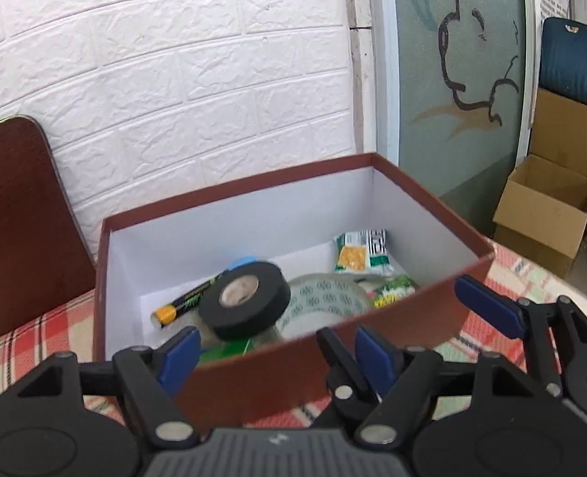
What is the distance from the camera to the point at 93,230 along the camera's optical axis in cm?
39.2

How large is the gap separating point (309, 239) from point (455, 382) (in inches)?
12.32

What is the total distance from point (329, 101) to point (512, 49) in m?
0.871

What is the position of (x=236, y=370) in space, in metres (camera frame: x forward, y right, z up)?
(0.179, -0.031, -0.073)

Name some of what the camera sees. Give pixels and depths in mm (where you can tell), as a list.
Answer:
- clear tape roll (327,304)
- snack packet (361,253): 354 mm
- white brick wall (146,67): 356 mm
- open cardboard carton (549,211): 845 mm
- black tape roll (245,306): 264 mm
- marker (192,299): 299 mm

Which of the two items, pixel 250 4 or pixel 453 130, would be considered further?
pixel 453 130

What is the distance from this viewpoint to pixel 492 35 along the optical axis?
2.509ft

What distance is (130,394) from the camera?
6.9 cm

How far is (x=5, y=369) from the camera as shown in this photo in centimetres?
26.9

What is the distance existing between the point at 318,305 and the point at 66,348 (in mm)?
273

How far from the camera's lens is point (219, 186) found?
0.319 meters

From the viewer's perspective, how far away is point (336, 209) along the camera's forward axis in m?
0.384

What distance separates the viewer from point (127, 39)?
0.325 meters

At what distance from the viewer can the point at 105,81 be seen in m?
0.332

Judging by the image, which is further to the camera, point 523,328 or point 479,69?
point 479,69

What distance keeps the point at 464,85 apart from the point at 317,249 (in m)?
0.680

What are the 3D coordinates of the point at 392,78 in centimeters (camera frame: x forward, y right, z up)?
(55.9, 18.0, 28.9)

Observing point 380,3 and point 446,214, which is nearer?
point 446,214
